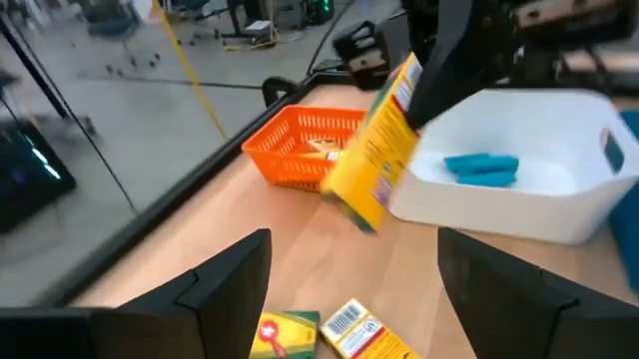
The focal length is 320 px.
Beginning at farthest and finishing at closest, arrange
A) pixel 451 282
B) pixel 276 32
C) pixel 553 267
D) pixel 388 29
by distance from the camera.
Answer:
pixel 276 32 → pixel 553 267 → pixel 388 29 → pixel 451 282

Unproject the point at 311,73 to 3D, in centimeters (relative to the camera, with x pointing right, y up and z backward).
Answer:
(-2.2, 21.3, -62.7)

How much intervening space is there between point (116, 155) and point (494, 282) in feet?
9.050

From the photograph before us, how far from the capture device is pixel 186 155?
7.252ft

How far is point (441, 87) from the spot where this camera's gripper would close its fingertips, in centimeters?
11.7

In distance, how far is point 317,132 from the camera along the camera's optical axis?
0.434 meters

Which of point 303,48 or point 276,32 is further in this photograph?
point 276,32

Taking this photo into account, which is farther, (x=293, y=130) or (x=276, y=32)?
(x=276, y=32)

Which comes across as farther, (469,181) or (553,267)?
(469,181)

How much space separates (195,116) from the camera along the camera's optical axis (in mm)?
2703

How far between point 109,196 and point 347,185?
7.165 ft

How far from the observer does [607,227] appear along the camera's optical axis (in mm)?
280

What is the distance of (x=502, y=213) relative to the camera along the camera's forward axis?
0.271m

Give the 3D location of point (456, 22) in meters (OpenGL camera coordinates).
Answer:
(0.075, 0.089, -0.178)

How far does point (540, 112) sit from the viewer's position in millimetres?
327

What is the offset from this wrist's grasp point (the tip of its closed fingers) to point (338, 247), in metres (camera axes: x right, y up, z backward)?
(0.006, -0.042, -0.196)

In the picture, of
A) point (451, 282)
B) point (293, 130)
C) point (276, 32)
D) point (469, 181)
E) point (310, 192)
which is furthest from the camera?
point (276, 32)

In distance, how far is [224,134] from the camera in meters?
2.366

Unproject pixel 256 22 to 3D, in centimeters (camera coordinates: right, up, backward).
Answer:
(-87.9, 213.4, -427.3)

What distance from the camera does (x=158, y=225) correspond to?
36.2 cm

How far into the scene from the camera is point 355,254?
0.297 meters

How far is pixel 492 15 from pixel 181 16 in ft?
17.932

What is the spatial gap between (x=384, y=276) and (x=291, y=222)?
115 mm

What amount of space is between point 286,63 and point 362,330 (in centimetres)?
354.6

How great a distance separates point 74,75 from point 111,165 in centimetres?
232.5

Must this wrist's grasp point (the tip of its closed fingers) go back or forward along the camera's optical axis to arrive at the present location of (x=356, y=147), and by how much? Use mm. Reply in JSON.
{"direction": "forward", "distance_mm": 47}

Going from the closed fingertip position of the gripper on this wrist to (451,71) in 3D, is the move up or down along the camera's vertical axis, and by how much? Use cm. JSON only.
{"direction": "up", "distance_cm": 8.3}
